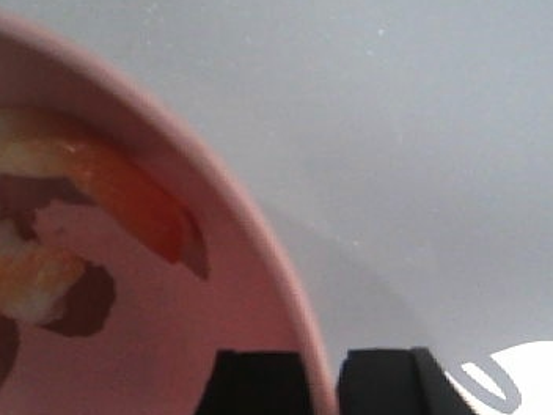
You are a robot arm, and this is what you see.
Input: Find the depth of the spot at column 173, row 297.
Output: The camera is 15.8 centimeters from the spot at column 173, row 297.
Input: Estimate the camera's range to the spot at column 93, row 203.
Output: The spot at column 93, row 203 sits about 15.7 centimeters away.
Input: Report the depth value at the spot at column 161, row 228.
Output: It's roughly 15.0 centimeters from the lens.
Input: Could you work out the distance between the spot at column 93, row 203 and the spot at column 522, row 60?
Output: Around 9.5 centimeters.
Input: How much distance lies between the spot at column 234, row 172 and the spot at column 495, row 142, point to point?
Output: 5.7 centimeters
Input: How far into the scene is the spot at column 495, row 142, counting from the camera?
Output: Roughly 16.6 centimeters from the viewpoint.
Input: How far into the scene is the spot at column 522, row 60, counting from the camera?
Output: 16.4 centimeters or so.
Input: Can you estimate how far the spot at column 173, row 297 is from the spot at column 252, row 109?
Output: The distance is about 4.3 centimeters.
